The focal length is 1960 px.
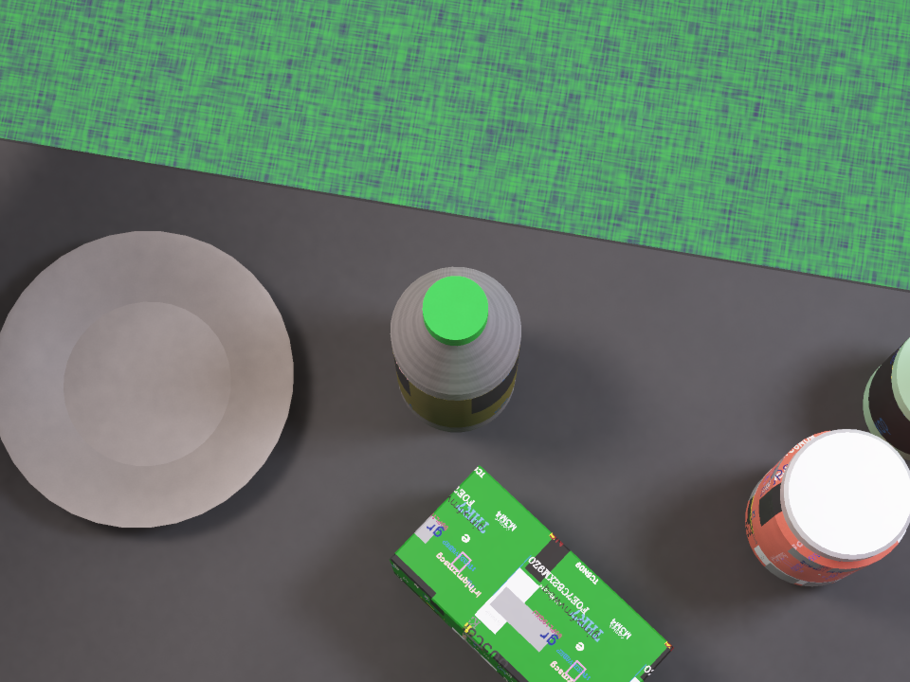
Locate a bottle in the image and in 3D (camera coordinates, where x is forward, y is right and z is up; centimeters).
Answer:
(456, 348), at (90.6, 0.1, -0.3)

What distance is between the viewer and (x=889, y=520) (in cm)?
90.6

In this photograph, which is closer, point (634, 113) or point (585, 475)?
point (585, 475)

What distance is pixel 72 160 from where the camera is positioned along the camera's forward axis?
1067 mm

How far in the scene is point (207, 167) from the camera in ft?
6.08

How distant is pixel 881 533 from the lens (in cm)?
90.4

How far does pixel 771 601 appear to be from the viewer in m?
1.01

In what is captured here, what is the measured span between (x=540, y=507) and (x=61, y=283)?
10.99 inches

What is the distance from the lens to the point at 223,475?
1013mm

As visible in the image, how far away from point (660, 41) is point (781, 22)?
11.9cm

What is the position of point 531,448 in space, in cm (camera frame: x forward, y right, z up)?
(103.2, 4.0, -5.7)

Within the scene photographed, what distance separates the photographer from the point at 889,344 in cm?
104.3

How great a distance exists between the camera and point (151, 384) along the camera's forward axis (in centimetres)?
103.6

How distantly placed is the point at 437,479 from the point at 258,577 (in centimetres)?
10.6

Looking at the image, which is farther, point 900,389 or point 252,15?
point 252,15

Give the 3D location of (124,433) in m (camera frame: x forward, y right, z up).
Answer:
(1.031, -0.174, -0.049)

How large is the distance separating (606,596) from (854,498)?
12.8 cm

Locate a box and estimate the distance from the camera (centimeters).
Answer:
(522, 593), 94.2 centimeters

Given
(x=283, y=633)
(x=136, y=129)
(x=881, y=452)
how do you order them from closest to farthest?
1. (x=881, y=452)
2. (x=283, y=633)
3. (x=136, y=129)
